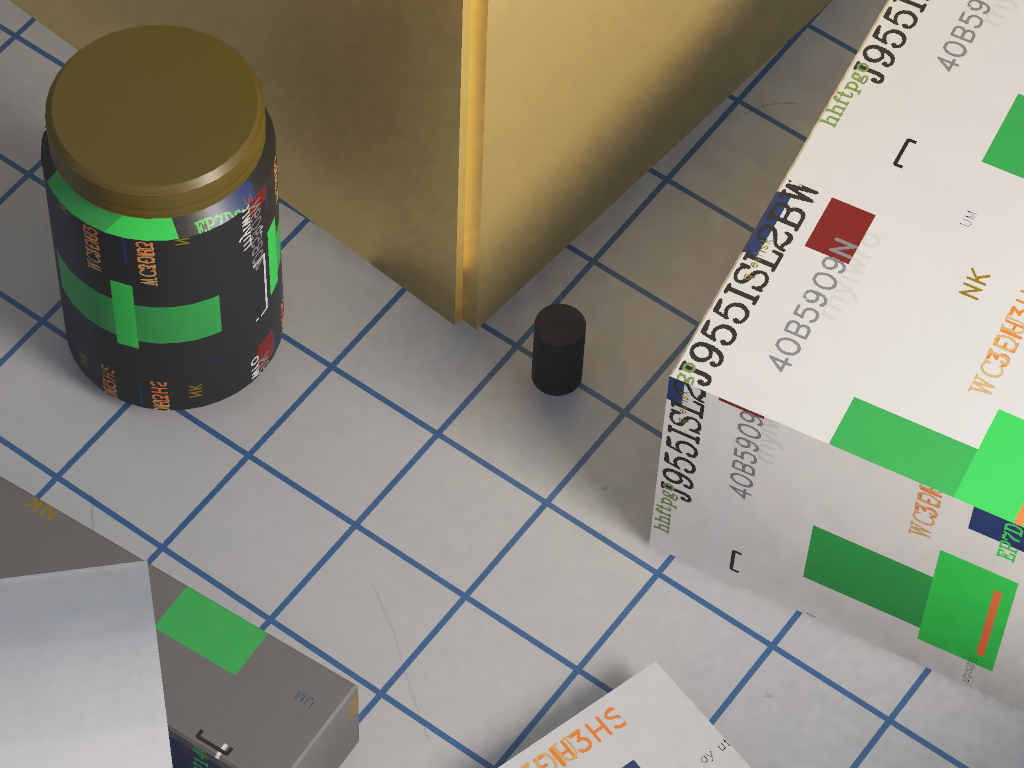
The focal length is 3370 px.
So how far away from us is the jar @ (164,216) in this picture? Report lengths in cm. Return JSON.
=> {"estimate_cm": 98.4}
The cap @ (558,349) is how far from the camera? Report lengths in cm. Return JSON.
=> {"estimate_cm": 105.6}
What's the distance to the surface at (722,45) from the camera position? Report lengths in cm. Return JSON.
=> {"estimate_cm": 111.7}
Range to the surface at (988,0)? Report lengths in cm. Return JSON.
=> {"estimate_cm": 105.1}
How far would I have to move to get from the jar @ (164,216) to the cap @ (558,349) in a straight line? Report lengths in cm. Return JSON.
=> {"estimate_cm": 14.2}
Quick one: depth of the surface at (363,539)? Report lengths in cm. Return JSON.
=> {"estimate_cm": 104.6}
